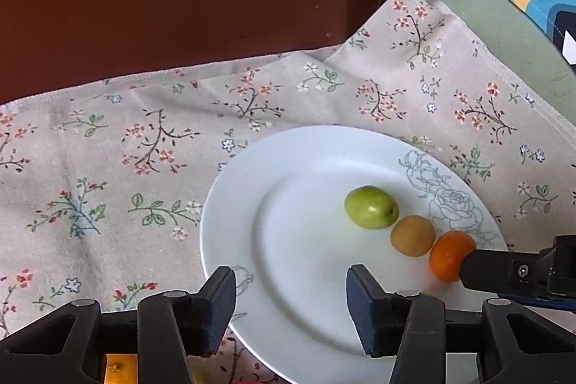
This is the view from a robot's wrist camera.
the green fruit at (371, 208) grasp width	0.033 meters
direct distance the white plate at (275, 221)–the green fruit at (371, 208)	0.062 meters
the green fruit at (371, 208) observed depth	0.263 meters
